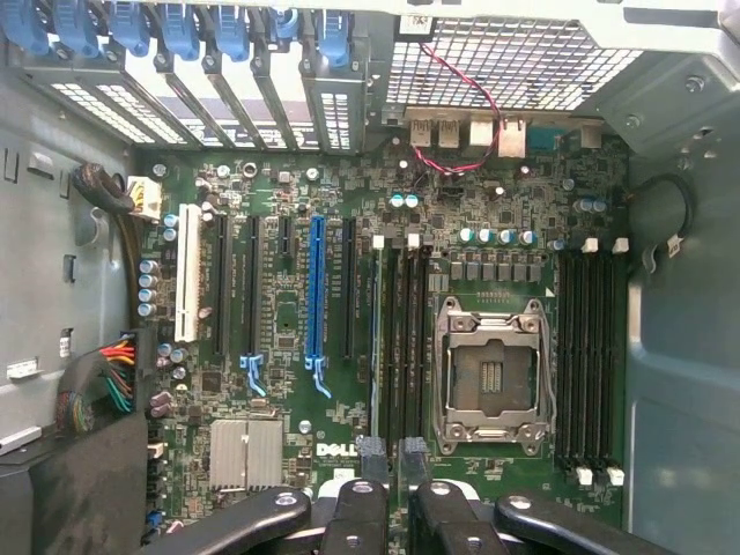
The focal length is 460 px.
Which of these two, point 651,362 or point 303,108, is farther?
point 651,362

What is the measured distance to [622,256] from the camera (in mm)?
298

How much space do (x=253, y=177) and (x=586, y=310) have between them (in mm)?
240

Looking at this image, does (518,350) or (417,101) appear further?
(518,350)

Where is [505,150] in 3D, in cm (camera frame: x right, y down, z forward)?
(8.3, -8.1, 27.7)

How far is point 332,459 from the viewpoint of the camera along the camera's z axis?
300mm

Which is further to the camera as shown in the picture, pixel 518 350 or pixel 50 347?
pixel 518 350

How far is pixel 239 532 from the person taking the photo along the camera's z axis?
86 mm

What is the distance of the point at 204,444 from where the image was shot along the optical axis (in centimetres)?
29.8

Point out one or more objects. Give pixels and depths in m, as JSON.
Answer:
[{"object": "CPU socket", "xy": [487, 367], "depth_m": 0.301}]

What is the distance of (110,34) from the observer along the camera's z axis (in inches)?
7.31

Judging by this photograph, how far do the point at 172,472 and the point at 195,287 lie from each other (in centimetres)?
12.3

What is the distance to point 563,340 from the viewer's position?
11.95 inches

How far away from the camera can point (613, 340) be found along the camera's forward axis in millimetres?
304

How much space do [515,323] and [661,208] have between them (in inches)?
4.43

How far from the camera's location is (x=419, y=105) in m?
0.270

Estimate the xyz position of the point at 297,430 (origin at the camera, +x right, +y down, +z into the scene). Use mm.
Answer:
(-47, 97, 300)

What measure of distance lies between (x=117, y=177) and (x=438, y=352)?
9.16 inches
